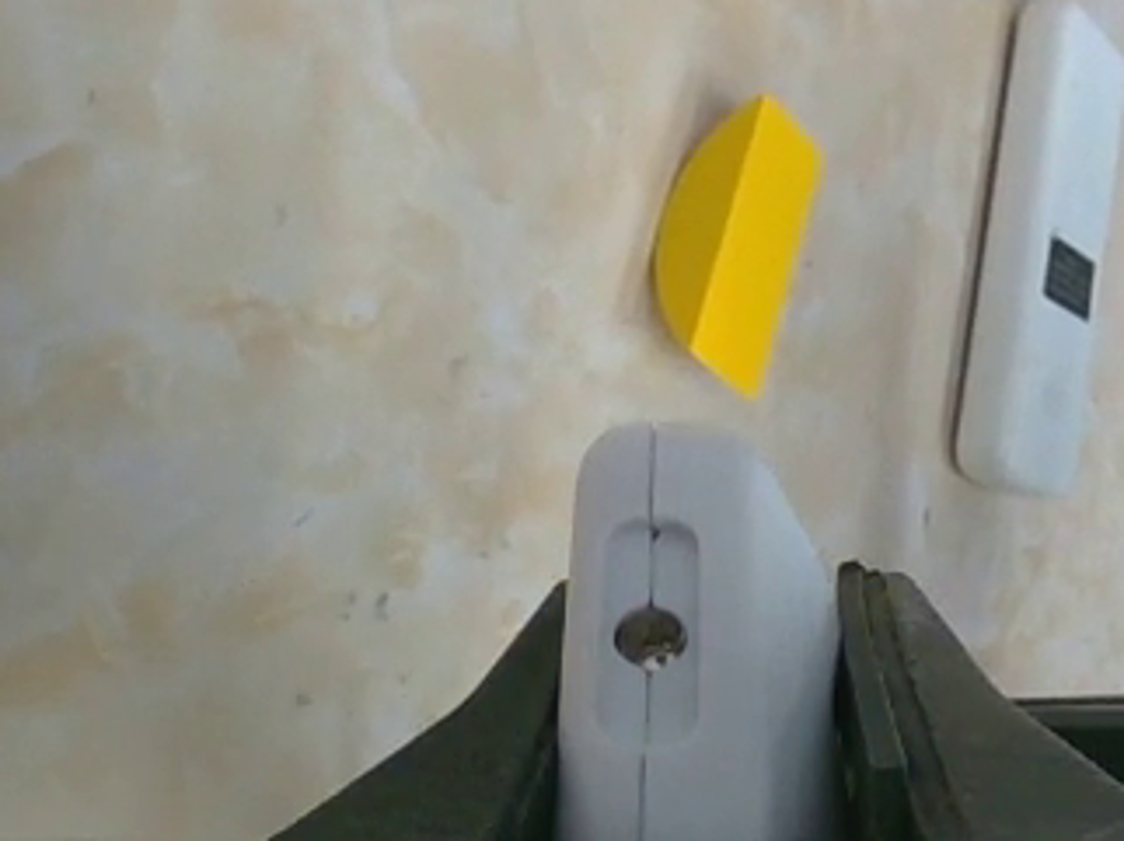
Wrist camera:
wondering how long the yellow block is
That's around 5.2 cm.

